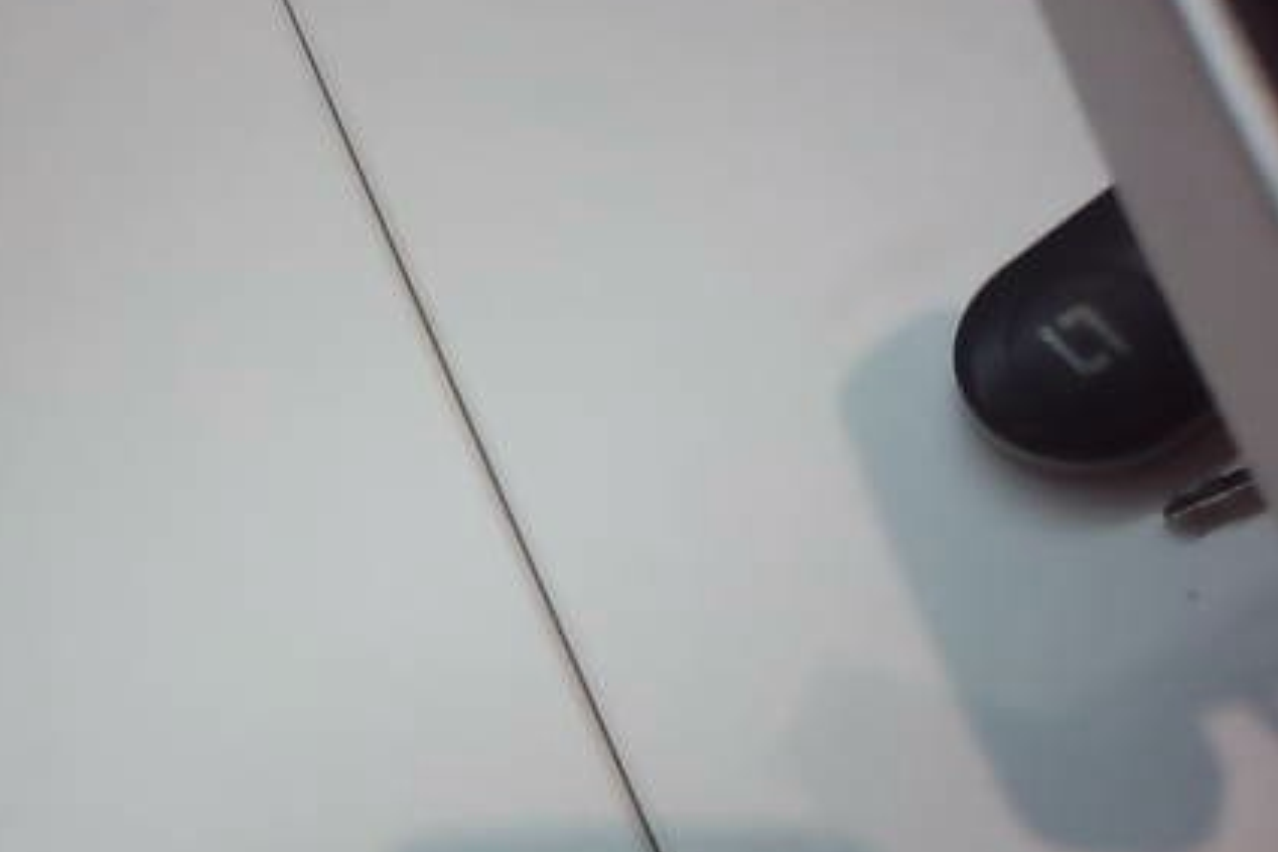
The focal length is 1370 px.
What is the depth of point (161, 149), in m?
0.29
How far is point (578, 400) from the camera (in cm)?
23.4
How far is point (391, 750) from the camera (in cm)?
22.5
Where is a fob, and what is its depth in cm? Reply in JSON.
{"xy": [1083, 361], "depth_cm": 18.7}
